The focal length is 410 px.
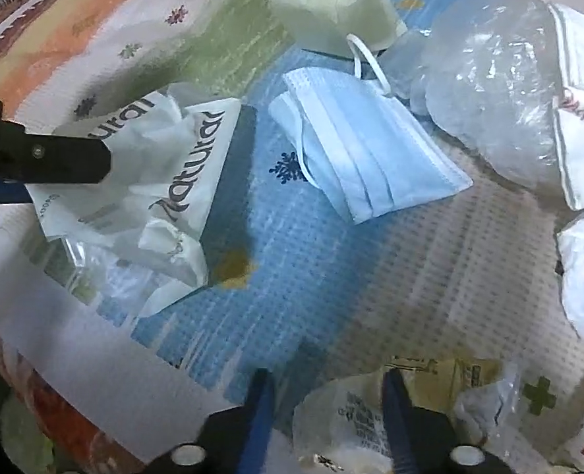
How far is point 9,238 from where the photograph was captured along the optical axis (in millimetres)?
229

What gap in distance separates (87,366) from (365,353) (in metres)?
0.135

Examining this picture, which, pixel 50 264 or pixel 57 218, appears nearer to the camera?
pixel 57 218

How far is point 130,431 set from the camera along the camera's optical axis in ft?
0.522

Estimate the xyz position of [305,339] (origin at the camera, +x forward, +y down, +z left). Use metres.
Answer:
(0.161, 0.041, -0.005)

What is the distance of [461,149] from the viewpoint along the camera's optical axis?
0.194 metres

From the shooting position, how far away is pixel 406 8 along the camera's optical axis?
0.260 meters

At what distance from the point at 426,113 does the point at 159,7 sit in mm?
284

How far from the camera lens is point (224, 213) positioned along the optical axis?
201mm

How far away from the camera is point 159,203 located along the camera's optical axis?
6.33 inches

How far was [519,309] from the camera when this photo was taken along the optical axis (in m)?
0.149

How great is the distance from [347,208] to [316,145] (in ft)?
0.101

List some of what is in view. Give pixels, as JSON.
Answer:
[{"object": "crumpled wrapper", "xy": [356, 432]}]

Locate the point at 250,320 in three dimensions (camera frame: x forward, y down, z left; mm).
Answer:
(171, 35, 18)

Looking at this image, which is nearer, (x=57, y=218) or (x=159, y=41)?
(x=57, y=218)

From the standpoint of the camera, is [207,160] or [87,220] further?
[207,160]

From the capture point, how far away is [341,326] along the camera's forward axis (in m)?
0.160

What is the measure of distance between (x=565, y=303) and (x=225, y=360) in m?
0.150
